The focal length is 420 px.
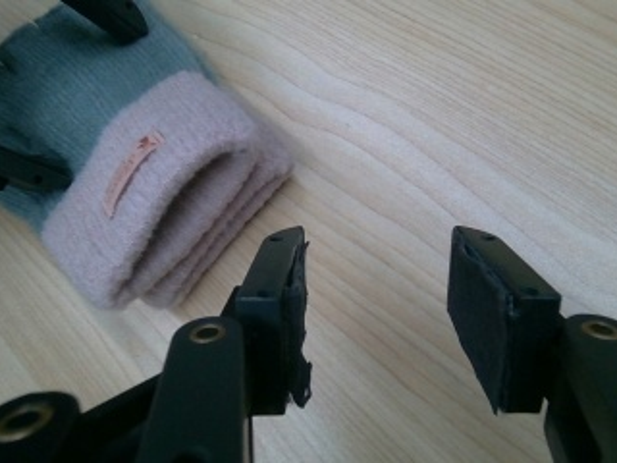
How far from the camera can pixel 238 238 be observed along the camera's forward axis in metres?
0.17

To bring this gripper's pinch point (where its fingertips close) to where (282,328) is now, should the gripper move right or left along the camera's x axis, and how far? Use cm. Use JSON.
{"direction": "left", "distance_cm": 2.2}

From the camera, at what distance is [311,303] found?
15.6 cm

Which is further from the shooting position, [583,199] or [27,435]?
[583,199]

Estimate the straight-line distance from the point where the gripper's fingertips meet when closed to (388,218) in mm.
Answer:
52

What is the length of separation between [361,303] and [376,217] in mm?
34

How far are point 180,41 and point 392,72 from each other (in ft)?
0.32

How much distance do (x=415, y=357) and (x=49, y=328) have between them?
14.3cm

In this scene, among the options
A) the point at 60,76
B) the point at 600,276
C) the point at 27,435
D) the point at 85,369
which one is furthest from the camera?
the point at 60,76

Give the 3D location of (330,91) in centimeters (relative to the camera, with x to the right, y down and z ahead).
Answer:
(1.0, -6.1, 18.3)

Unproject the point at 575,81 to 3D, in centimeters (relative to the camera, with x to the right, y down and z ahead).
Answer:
(10.9, -6.1, 16.2)

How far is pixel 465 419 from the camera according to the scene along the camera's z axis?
135mm

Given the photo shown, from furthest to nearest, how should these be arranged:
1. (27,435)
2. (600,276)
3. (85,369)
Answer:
1. (85,369)
2. (600,276)
3. (27,435)

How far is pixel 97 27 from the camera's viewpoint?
201 millimetres

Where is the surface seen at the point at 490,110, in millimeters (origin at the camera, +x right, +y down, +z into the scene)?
(75, -49, 166)

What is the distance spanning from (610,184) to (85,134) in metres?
0.21

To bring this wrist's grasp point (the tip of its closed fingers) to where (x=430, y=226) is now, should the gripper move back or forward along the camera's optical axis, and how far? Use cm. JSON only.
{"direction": "forward", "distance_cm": 4.5}

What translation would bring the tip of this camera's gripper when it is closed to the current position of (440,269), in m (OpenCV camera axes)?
(0.031, 0.007, 0.040)

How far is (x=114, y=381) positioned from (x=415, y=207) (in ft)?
0.43

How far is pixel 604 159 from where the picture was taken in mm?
150

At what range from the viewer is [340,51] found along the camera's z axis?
7.43 inches

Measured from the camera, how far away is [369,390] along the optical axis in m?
0.14

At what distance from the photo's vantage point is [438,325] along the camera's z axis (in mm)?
145

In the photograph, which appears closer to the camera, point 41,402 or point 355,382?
point 41,402

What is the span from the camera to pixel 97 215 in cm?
14.4

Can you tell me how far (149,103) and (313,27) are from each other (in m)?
0.09

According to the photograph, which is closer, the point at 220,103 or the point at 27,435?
the point at 27,435
